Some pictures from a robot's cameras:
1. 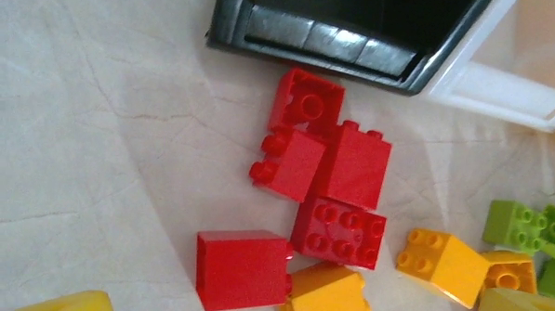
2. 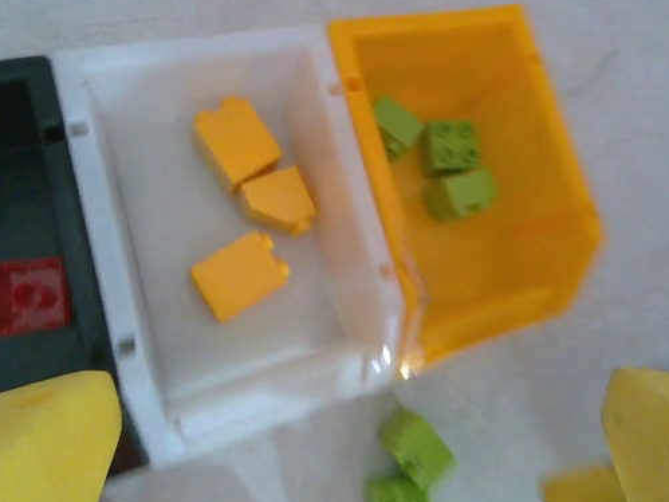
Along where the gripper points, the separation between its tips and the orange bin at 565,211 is 18.9 cm.
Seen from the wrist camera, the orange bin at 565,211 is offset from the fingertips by 11.5 cm right.
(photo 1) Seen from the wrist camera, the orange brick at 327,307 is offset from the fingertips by 1.7 cm right.
